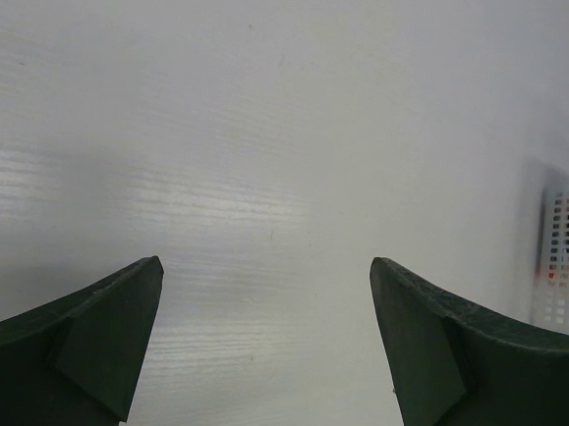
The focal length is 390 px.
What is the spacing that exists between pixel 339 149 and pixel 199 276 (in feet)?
0.454

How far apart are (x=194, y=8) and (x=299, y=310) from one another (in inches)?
7.71

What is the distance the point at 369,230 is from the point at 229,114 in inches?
5.53

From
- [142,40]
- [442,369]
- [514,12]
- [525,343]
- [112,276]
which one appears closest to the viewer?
[525,343]

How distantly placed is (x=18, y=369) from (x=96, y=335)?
0.095 ft

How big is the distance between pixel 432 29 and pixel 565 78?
0.336 metres

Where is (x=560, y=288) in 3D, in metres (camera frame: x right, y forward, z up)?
(0.329, 0.455, -0.090)

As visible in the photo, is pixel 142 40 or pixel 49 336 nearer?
pixel 49 336

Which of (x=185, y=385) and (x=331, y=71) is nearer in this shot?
(x=185, y=385)

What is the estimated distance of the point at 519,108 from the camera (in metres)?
0.467

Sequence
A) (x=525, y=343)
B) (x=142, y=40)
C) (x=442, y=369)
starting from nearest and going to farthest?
(x=525, y=343)
(x=442, y=369)
(x=142, y=40)

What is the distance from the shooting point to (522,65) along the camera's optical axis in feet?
1.560

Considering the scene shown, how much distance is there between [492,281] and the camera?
0.417 meters

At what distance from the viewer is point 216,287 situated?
22.1 cm

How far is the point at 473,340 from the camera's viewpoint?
0.073 m

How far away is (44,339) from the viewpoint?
7.6 cm

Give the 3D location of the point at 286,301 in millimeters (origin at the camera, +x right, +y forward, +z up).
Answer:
(1, 251, -58)

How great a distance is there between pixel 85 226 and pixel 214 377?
0.363ft

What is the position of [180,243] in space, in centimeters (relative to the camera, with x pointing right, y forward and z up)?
(-5.7, 20.9, -1.7)

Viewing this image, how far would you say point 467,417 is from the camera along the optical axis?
0.249 ft

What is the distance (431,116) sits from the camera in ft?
1.166

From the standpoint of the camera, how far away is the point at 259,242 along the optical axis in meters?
0.240
